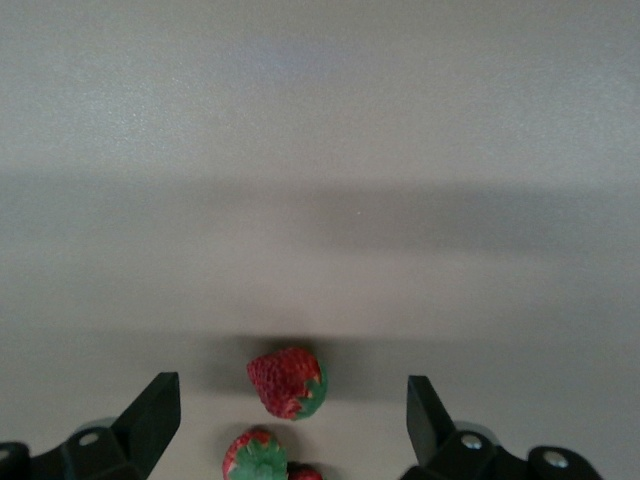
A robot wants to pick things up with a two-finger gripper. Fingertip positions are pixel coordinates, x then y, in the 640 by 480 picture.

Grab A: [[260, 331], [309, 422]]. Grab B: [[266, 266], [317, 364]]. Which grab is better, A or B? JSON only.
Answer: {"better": "A", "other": "finger_hits_object"}

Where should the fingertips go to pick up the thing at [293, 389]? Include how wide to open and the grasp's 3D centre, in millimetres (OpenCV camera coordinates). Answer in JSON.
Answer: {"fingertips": [[256, 318], [324, 429]], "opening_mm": 68, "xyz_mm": [-15, 65, 187]}

